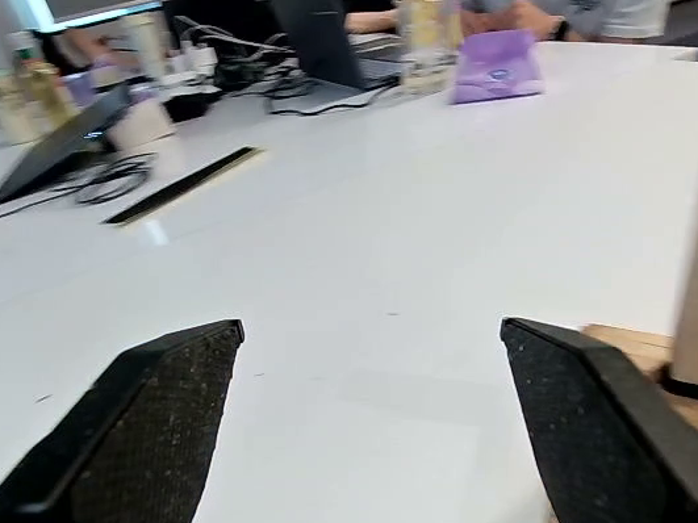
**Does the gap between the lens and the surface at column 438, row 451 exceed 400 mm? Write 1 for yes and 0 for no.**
0

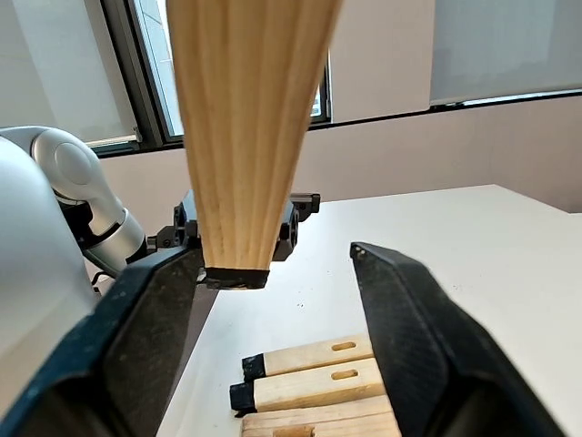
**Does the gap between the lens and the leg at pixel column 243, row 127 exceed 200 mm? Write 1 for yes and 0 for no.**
0

